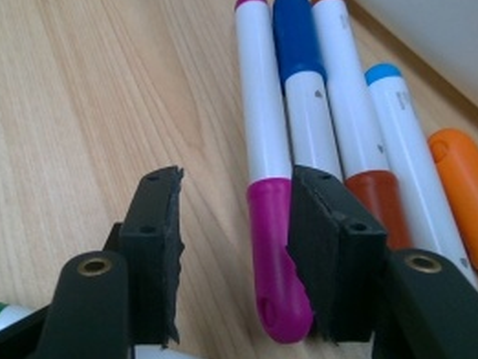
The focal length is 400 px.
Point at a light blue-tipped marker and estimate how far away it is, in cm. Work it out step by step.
Location: (409, 162)
Edges: (400, 187), (436, 174)
Size in pixels = √((436 − 400)² + (187 − 174)²) = 38 px
Real size ≈ 1.3 cm
Depth = focal length × real size ÷ size in pixels = 400 × 1.3 ÷ 38 = 13.7 cm
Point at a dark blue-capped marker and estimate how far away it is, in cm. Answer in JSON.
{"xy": [301, 79], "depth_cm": 14.4}
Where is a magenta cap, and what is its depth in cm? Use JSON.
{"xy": [270, 189], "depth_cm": 12.4}
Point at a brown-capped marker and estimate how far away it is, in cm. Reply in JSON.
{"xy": [354, 123], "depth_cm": 13.7}
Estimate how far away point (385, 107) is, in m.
0.141
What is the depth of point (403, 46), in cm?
17.1
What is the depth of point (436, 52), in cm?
14.8
